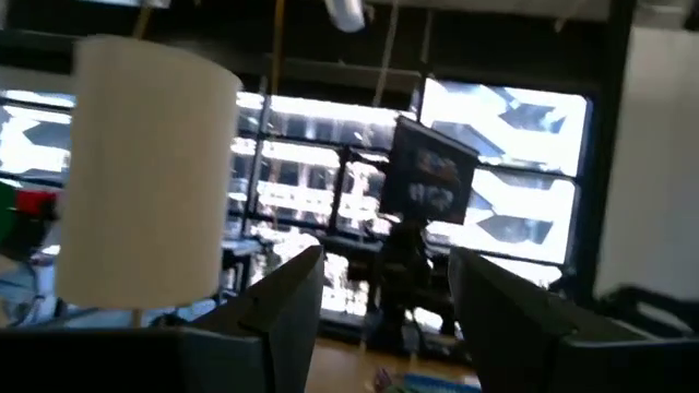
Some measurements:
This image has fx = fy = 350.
I'm checking: the spot at x=637, y=190 further than 200 cm from the camera? (yes/no)
Yes.
What's the depth of the spot at x=502, y=354 in this frame?
Along the camera's viewing axis, the spot at x=502, y=354 is 7.4 cm out.
What's the range from the camera to the spot at x=289, y=264?
Along the camera's viewing axis, the spot at x=289, y=264 is 9.1 cm out.
How far does the spot at x=590, y=192 lie from the point of view of this shot?
The camera depth at the spot at x=590, y=192 is 72.0 cm.
is the camera less than 100 cm away from the spot at x=512, y=85
(yes/no)
No.
What's the depth of the white lamp at pixel x=143, y=174 in this frame?
The white lamp at pixel x=143, y=174 lies at roughly 32.8 cm from the camera.
Can you tell how far the spot at x=87, y=76 is from the camera?
The spot at x=87, y=76 is at a depth of 31.6 cm.
